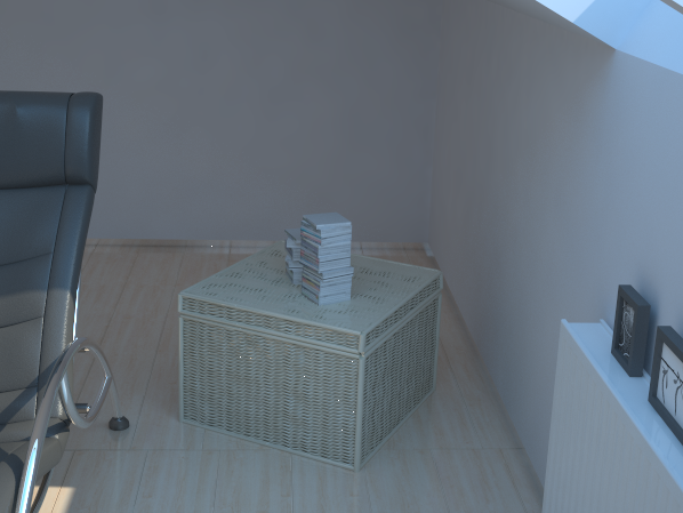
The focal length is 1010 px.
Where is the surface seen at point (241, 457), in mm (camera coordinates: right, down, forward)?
(-346, 696, 3557)

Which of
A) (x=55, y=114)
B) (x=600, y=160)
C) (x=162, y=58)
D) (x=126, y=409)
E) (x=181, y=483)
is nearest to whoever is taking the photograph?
(x=600, y=160)

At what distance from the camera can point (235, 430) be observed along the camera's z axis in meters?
3.69

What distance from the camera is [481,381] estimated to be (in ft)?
13.8

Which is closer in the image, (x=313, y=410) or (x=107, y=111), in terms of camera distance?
(x=313, y=410)

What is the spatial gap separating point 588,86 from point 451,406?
156 centimetres

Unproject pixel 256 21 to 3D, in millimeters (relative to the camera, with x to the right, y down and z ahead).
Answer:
(-457, -1263, 5390)

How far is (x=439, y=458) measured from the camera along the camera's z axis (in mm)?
3593

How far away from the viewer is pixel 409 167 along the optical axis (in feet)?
18.7

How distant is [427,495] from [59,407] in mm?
1227

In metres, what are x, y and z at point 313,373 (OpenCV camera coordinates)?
(-0.09, 0.39, 3.47)

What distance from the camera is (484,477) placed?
3485 millimetres

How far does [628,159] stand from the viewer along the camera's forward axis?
2.55 m

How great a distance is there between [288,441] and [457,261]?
1.65 metres

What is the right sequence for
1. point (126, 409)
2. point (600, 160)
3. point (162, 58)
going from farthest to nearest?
1. point (162, 58)
2. point (126, 409)
3. point (600, 160)

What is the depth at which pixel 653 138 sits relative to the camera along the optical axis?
2386 mm

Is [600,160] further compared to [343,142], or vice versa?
[343,142]

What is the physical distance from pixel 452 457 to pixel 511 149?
1.16 metres

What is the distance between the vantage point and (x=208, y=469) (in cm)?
348

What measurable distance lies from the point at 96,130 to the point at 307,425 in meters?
1.23

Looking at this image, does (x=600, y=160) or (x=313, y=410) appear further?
(x=313, y=410)

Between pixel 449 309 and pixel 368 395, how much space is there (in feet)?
5.16

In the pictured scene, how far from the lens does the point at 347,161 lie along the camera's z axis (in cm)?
567
